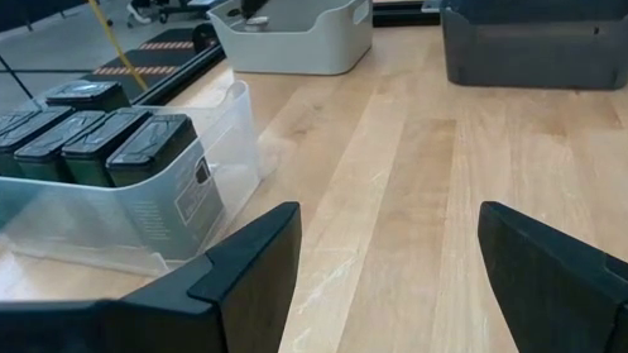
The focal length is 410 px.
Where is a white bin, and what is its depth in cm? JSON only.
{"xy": [315, 41], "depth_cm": 48.1}
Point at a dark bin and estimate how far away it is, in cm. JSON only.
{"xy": [519, 43], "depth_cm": 39.4}
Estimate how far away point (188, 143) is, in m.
0.268
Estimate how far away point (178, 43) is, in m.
3.497
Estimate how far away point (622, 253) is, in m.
0.242
